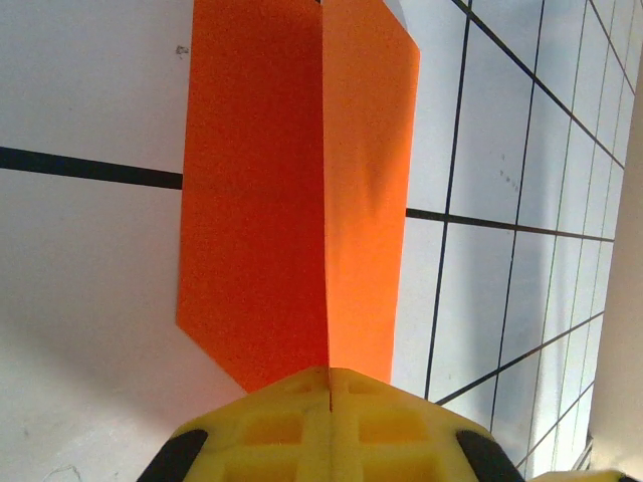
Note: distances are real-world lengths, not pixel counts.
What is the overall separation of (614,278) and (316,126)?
64.2 cm

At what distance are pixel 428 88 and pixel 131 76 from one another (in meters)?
0.127

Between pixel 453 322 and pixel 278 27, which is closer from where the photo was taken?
pixel 278 27

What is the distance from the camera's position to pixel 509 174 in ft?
0.823

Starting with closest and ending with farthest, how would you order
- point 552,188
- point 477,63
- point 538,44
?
point 477,63 < point 538,44 < point 552,188

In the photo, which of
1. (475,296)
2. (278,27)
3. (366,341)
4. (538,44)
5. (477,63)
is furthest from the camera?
(538,44)

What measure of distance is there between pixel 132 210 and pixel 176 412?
5.5cm

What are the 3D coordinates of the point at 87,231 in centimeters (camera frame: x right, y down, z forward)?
(-5.0, -0.3, 8.5)

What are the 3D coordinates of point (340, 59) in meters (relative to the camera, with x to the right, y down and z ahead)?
(0.007, -0.061, 0.131)

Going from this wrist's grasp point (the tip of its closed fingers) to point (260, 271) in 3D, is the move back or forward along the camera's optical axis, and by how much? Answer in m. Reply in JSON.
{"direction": "forward", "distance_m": 0.022}

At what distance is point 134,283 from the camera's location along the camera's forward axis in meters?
0.094

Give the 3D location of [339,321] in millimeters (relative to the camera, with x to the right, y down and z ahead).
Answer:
(7, 27, 139)

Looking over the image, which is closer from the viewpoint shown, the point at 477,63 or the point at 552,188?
the point at 477,63

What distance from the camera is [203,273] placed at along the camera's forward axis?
0.342 ft

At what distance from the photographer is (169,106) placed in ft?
0.311

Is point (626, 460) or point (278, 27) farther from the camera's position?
point (626, 460)

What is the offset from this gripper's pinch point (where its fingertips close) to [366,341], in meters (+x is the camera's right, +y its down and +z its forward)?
(0.017, 0.004, 0.060)

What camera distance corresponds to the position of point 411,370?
0.623ft

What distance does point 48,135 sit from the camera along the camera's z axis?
0.257 ft

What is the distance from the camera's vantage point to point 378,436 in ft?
0.240

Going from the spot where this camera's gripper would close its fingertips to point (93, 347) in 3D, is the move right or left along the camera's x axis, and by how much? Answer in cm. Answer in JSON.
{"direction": "left", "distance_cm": 5.2}

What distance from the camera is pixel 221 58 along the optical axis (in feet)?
0.334

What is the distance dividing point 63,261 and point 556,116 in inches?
13.34

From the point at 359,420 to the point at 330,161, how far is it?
0.083 metres

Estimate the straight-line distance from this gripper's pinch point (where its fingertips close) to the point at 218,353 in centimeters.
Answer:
3.4

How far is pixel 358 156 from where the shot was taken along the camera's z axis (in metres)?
0.139

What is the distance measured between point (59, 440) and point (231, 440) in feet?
0.165
